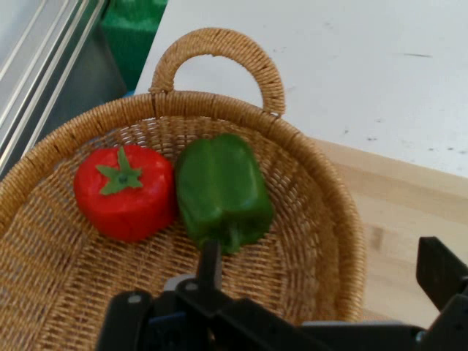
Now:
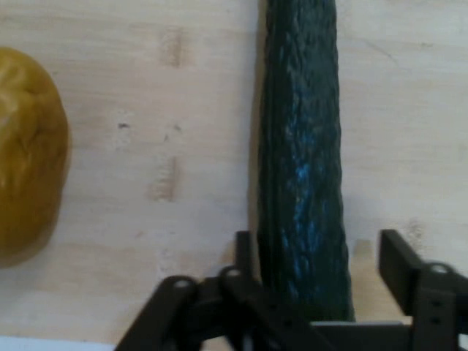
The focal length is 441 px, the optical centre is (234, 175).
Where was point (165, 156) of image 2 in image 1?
out of view
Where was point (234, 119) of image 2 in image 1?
out of view
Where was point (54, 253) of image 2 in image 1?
out of view
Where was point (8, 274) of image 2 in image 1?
out of view
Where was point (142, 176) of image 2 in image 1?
out of view
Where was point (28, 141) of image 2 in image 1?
out of view
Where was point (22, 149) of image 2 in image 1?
out of view
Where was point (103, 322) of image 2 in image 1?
out of view
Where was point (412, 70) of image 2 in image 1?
out of view
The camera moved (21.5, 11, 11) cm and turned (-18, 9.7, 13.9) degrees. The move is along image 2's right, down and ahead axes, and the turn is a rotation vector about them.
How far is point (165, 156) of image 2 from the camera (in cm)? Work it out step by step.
In image 1: out of view, so can't triangulate
Depth by eye ≈ 22.4 cm
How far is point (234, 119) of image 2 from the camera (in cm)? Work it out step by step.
In image 1: out of view, so can't triangulate
Depth by eye ≈ 22.8 cm
